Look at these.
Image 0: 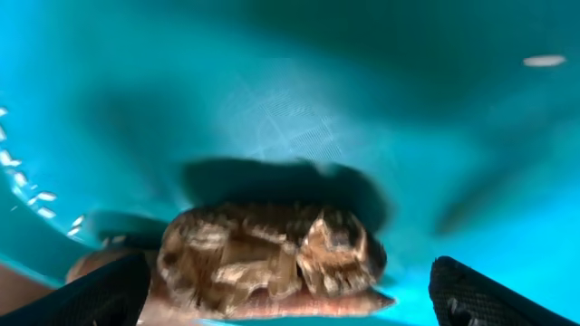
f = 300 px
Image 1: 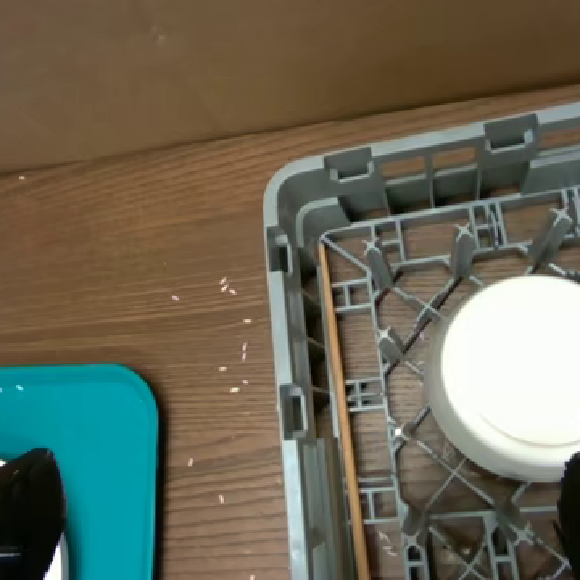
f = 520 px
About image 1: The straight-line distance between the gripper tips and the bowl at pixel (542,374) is 8.1 inches.
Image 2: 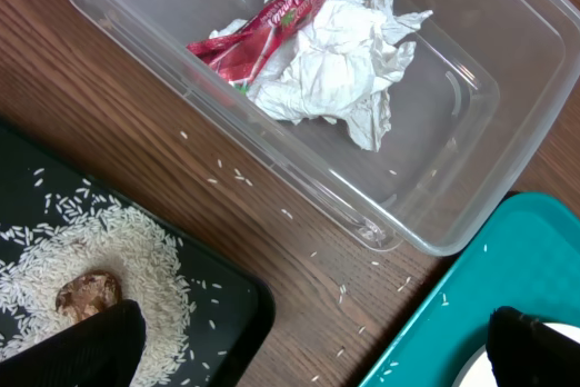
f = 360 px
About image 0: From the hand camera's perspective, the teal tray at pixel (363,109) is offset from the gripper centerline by 2.0 inches up.
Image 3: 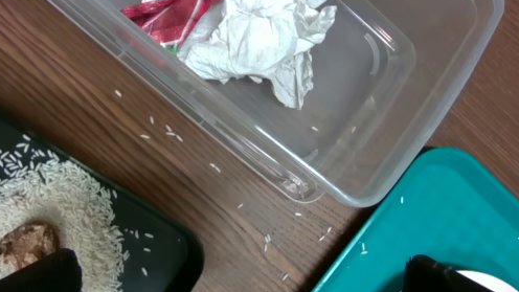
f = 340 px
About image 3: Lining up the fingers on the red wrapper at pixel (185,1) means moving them 1.6 inches to the left and 2.4 inches up.
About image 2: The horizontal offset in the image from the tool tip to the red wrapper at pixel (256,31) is 1.6 inches to the left.
